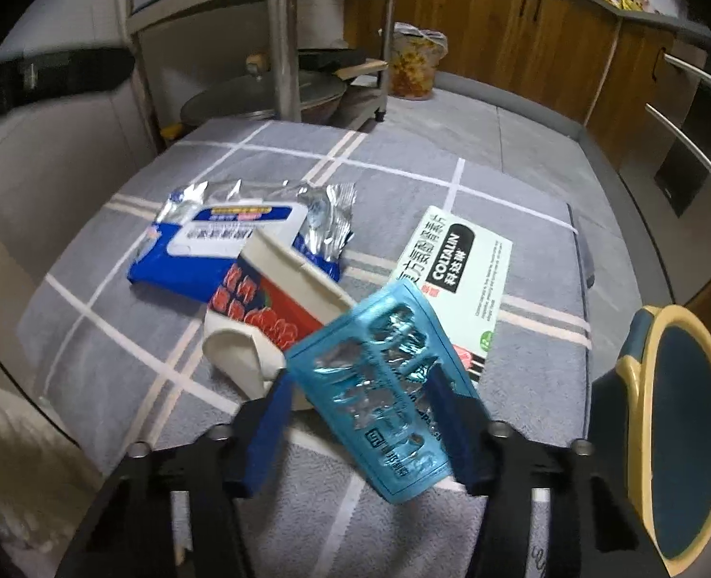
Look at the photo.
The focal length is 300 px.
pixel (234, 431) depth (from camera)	7.3 centimeters
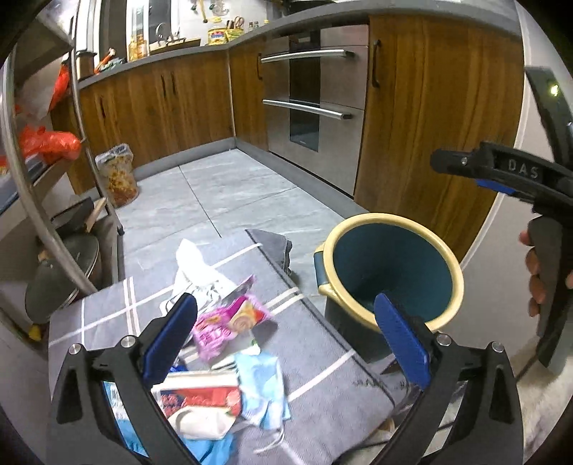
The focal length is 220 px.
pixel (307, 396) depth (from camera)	20.9 centimeters
